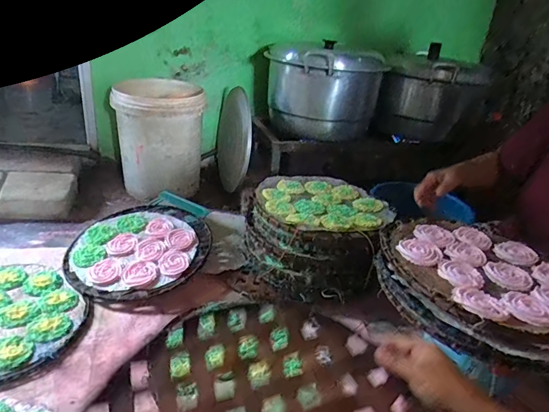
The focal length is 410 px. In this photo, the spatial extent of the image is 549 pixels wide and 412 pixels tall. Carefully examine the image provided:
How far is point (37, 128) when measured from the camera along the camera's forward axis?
7.435ft

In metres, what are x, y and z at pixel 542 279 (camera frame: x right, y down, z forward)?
(0.491, 0.134, 0.750)

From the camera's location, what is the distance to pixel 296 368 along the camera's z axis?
48.9 cm

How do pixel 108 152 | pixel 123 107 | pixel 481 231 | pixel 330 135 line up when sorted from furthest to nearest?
pixel 108 152 → pixel 330 135 → pixel 123 107 → pixel 481 231

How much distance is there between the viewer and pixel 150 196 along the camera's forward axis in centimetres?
147.6

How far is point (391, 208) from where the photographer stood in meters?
1.113

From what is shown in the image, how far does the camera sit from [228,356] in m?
0.485

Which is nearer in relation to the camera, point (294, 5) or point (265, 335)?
point (265, 335)

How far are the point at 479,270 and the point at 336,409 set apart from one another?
439 mm

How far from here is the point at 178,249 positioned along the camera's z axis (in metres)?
1.088

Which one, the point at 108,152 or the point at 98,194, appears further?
the point at 108,152

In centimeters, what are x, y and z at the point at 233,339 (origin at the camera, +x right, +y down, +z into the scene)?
(-5.1, 16.5, 50.6)

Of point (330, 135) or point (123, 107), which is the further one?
point (330, 135)

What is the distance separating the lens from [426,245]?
2.650ft

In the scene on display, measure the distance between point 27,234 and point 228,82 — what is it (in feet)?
3.046

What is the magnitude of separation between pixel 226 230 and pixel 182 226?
0.210 metres

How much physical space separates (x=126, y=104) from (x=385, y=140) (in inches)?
40.23

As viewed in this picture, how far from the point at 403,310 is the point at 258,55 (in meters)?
1.220

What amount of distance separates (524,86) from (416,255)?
1.332 metres

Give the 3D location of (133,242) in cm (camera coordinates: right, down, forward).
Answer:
(-38.2, 10.0, 111.1)

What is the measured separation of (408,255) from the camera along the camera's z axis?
76.3cm

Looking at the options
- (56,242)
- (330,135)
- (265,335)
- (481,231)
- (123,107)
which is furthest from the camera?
(330,135)

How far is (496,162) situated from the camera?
114.2cm
